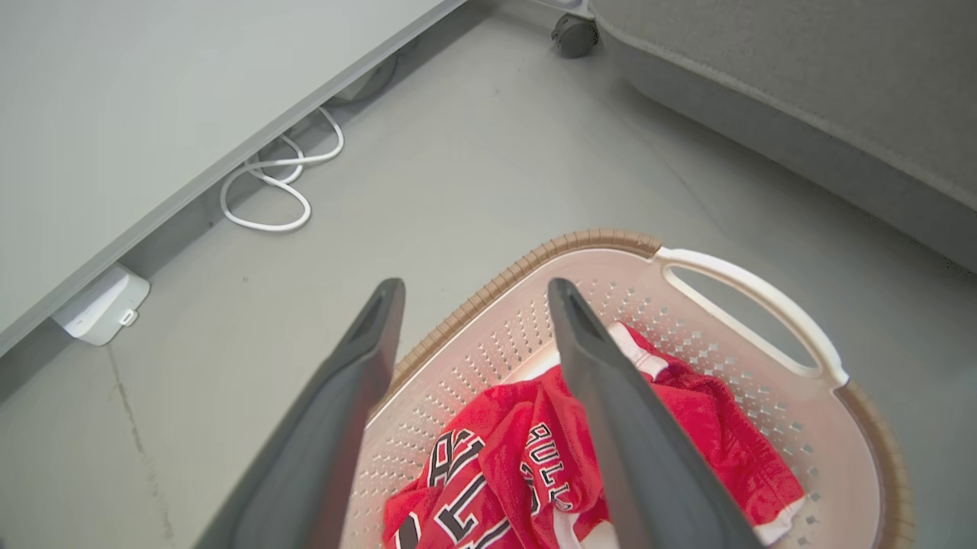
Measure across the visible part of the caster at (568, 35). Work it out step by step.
Real span ≈ 6.7 cm
Edge pixels: (553, 30), (595, 44)
Apparent span = √((595 - 553)² + (44 - 30)²) = 44 px
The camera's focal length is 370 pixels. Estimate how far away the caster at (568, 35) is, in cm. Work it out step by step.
Distance from the camera = focal length · real span / apparent span = 370 · 6.7 / 44 = 56.3 cm
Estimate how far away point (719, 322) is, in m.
0.23
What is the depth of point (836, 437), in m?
0.19
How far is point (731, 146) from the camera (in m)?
0.45
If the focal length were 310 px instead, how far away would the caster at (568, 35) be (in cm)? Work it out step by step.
Distance from the camera = focal length · real span / apparent span = 310 · 6.7 / 44 = 47.2 cm
